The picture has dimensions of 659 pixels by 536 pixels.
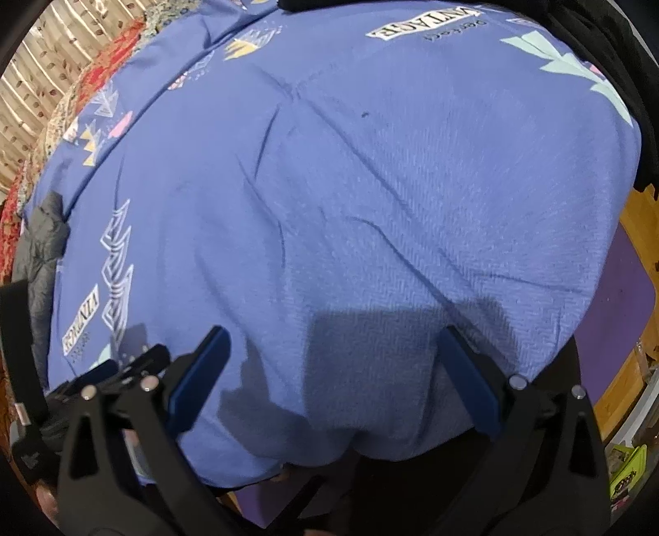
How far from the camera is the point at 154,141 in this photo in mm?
260

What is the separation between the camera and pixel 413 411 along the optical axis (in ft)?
0.310

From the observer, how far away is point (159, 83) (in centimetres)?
32.4

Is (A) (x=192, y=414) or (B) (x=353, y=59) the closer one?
(A) (x=192, y=414)

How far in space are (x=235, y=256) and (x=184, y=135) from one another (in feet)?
0.632

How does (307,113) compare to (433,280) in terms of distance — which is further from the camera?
(307,113)

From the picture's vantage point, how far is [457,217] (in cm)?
10.9

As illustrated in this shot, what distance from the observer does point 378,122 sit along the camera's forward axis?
0.453ft

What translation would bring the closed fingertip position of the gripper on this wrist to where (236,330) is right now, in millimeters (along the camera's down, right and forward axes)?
(2, -56, 3)

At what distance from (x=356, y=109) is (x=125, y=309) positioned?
0.862 ft

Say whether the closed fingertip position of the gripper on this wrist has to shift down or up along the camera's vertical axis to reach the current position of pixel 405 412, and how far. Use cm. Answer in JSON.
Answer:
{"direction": "down", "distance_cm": 3.1}

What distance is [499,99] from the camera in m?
0.115

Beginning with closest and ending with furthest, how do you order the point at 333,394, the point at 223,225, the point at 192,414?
1. the point at 192,414
2. the point at 333,394
3. the point at 223,225

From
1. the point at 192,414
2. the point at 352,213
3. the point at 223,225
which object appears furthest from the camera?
the point at 223,225

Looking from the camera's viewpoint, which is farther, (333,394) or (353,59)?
(353,59)

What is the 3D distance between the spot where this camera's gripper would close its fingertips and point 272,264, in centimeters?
4.9

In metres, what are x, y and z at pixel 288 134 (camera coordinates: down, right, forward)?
(-0.088, -0.031, 0.159)

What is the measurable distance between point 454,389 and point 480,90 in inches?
7.16

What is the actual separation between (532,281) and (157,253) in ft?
0.837

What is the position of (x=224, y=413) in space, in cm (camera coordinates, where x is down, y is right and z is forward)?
(9.0, -6.5, 12.1)

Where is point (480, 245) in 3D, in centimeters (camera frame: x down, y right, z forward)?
(-0.7, 6.7, 10.2)

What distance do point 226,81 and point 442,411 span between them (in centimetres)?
37.3

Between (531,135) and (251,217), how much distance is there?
182 millimetres

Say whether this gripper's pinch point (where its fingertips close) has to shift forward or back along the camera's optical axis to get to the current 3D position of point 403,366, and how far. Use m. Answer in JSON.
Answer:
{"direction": "back", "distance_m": 0.029}

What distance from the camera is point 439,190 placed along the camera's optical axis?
0.379 feet

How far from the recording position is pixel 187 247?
0.165 metres

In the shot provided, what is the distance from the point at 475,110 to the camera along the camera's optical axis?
0.119m
